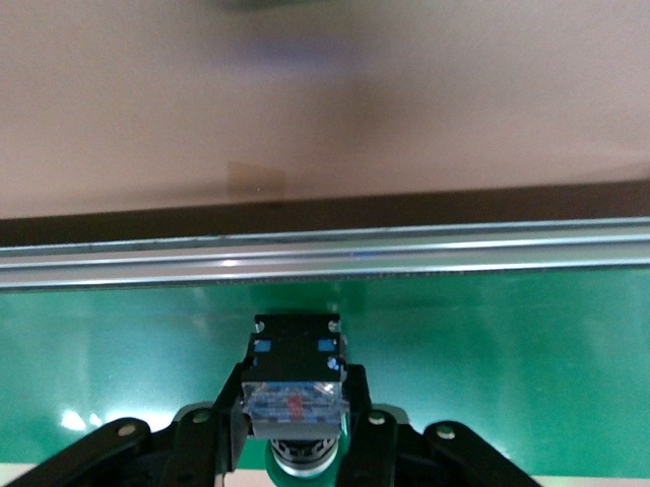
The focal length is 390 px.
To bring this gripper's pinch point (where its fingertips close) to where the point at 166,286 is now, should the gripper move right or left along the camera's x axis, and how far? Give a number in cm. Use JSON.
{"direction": "left", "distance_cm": 5.1}

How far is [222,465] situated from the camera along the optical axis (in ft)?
0.373

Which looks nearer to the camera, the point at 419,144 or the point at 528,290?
the point at 528,290

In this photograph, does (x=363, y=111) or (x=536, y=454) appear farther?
(x=536, y=454)

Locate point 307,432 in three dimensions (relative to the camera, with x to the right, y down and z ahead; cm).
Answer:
(-0.7, 6.6, 13.7)

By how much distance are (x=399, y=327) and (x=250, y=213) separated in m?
0.096

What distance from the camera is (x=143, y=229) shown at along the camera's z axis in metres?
0.218

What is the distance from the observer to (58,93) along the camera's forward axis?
0.582 feet

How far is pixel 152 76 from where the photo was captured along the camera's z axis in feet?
0.557

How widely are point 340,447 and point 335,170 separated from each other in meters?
0.122

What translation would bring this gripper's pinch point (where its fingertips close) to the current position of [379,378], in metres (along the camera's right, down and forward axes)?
(0.035, 0.004, 0.023)

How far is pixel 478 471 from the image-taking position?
0.094 m

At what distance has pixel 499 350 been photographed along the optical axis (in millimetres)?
173

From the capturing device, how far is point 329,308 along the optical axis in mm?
164

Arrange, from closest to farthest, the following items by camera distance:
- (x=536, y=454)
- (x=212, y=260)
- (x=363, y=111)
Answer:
(x=212, y=260) → (x=363, y=111) → (x=536, y=454)

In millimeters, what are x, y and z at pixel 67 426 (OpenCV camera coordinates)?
(-149, 104, 223)

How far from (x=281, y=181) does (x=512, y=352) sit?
133mm

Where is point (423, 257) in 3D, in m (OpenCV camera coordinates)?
(0.034, 0.004, 0.139)

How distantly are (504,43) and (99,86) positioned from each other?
0.173m

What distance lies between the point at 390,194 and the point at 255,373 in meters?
0.108

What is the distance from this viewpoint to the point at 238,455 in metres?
0.132

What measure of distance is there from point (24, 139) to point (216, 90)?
10.4 centimetres

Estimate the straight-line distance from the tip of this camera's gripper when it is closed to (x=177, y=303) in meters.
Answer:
0.065

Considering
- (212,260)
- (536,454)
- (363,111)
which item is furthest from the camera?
(536,454)

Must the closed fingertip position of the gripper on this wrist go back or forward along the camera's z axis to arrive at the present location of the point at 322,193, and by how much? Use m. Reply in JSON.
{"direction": "forward", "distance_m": 0.034}

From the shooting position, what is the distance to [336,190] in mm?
196

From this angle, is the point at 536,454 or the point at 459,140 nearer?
the point at 459,140
